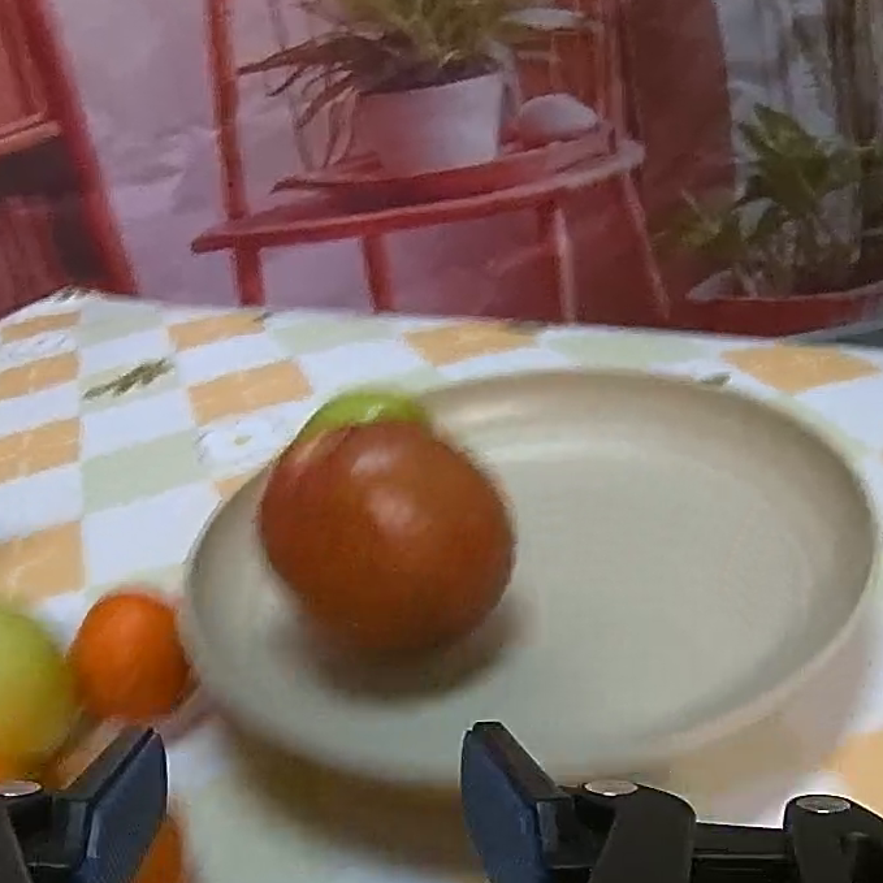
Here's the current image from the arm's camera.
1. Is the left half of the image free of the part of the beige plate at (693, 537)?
Yes.
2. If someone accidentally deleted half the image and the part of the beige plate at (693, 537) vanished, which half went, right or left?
Right.
